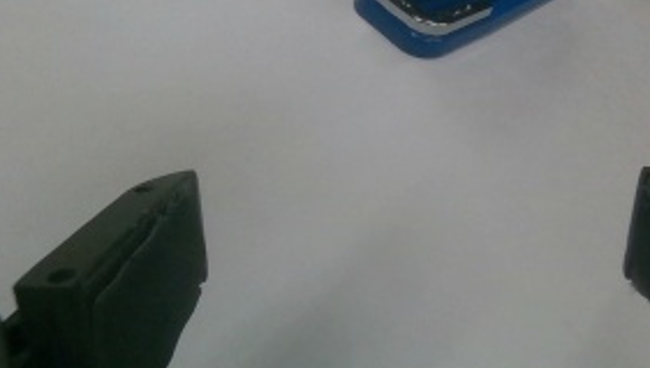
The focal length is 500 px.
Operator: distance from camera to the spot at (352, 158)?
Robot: Estimated at 19.6 centimetres.
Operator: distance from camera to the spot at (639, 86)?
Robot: Estimated at 24.3 centimetres.
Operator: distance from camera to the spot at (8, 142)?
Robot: Estimated at 18.5 centimetres.
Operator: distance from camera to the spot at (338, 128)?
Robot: Estimated at 20.5 centimetres.
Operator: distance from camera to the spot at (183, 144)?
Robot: Estimated at 19.3 centimetres.
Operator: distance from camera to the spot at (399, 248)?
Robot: Estimated at 17.4 centimetres.
